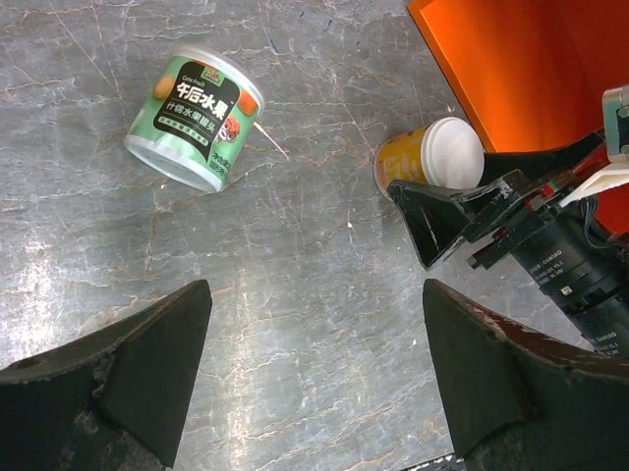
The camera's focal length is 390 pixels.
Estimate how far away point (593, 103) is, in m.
0.528
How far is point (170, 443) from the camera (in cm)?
10.9
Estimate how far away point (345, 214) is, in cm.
34.5
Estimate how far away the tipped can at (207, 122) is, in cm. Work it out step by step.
Actual size ≈ 5.9 cm
Edges: (152, 95), (244, 141)
Size in the image = √((244 - 152)² + (141 - 95)²) = 103 px
Depth = focal length × actual size / size in the image = 390 × 5.9 / 103 = 22.3 cm
